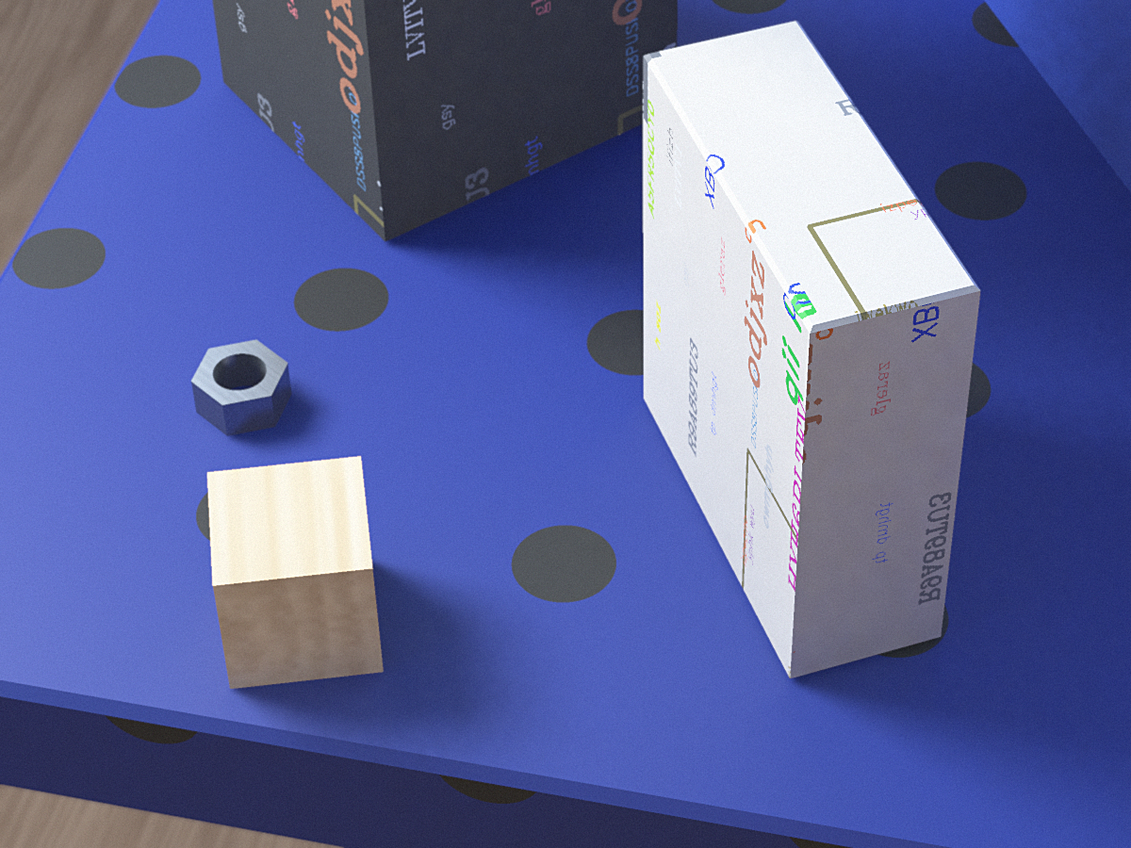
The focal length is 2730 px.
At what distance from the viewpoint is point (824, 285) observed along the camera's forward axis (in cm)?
41.8

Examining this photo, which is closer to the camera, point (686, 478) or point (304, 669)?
point (304, 669)

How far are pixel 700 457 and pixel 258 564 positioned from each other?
8.5cm

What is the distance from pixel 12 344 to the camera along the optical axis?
534 mm

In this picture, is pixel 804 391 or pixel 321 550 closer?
pixel 804 391

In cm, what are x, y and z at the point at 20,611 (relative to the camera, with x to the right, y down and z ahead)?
(-9.7, 3.3, 48.4)

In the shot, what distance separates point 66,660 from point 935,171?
20.9cm

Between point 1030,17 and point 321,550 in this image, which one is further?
point 1030,17

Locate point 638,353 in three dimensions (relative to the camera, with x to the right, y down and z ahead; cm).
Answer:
(1.4, -1.4, 52.9)

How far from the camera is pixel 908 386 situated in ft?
1.402

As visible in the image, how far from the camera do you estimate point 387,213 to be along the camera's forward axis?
0.548m

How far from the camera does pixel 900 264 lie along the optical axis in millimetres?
421

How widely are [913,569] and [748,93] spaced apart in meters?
0.085

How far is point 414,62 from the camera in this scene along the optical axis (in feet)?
1.732

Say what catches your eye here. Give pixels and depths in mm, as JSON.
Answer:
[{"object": "box", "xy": [803, 345], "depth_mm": 416}, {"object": "block", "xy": [293, 572], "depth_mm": 454}]

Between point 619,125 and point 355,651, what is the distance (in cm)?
15.5

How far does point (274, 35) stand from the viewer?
555mm

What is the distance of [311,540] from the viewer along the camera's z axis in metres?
0.459
